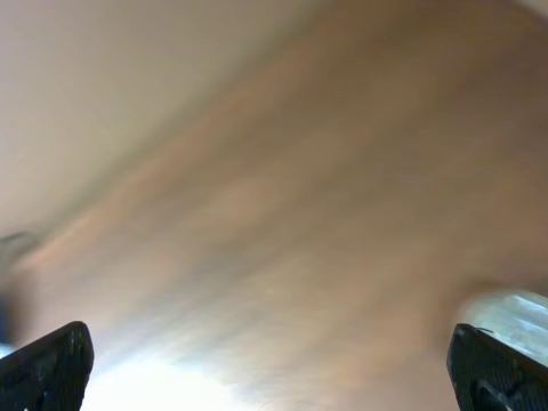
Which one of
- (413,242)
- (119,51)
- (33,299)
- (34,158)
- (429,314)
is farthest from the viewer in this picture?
(33,299)

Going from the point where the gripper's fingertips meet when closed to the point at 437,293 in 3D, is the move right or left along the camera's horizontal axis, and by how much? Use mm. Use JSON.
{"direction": "right", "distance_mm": 141}

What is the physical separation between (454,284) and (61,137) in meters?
0.471

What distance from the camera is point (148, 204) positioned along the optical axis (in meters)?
0.481

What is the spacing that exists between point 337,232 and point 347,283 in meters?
0.051

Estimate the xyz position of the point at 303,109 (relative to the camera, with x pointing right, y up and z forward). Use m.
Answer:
(0.034, 0.113, 0.433)

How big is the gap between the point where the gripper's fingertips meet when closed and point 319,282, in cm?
27.2

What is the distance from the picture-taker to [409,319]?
0.318 meters

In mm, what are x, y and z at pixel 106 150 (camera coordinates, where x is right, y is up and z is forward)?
(-230, 76, 506)

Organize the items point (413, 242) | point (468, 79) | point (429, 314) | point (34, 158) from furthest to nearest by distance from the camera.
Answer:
point (34, 158)
point (468, 79)
point (413, 242)
point (429, 314)

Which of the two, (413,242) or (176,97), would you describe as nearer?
(413,242)

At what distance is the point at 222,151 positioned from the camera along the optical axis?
0.461 m

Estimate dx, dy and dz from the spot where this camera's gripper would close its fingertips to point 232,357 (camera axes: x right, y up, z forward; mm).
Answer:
(-41, -118, 275)

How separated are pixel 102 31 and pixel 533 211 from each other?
451 millimetres

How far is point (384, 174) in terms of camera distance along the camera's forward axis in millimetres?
368

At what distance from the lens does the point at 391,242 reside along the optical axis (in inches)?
13.57

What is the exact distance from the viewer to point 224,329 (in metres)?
0.383

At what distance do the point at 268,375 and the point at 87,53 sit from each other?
0.386 meters

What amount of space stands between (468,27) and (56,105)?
46.2 centimetres

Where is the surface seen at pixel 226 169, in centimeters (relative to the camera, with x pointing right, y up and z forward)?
(-5.7, 4.4, 44.8)

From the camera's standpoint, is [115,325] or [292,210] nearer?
[292,210]

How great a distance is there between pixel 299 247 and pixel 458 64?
0.803ft

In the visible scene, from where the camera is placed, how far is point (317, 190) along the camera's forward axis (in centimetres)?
39.2

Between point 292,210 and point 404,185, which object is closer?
point 404,185

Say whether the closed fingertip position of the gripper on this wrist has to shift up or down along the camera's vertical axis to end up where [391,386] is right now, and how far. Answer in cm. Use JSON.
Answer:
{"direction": "down", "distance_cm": 11.6}

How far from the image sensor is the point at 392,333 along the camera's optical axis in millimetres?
320

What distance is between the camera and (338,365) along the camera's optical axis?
32.9 centimetres
